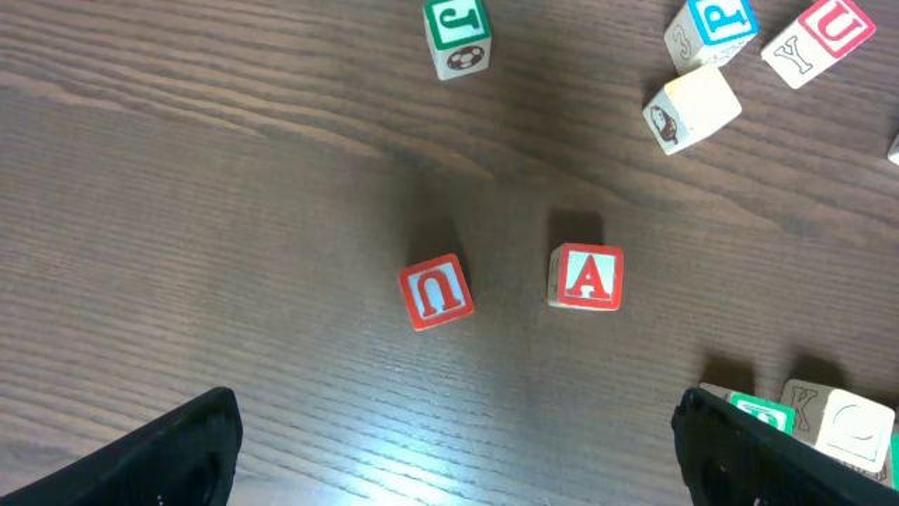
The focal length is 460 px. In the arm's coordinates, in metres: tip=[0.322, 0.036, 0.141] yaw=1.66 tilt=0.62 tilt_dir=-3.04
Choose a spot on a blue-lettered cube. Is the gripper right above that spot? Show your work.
Blue-lettered cube: pixel (712, 27)
Spot straight below the gripper: (452, 362)
Offset right in the image ≈ 0.133 m
Offset up in the image ≈ 0.171 m
Image right, in the arm's axes = (cos(yaw), sin(yaw)) = (cos(1.66), sin(1.66)) = (-0.089, 0.996)
Image up, in the arm's axes = (-sin(yaw), cos(yaw)) = (-0.996, -0.089)
Move = offset right * image right + offset up * image up = 0.133 * (-0.089, 0.996) + 0.171 * (-0.996, -0.089) = (-0.182, 0.117) m
New position = tip + move = (0.322, 0.036) + (-0.182, 0.117) = (0.140, 0.153) m
Length of the move = sqrt((-0.182)^2 + 0.117^2) = 0.216 m
Lined up (within 0.02 m)? 0.216 >= 0.02, so no
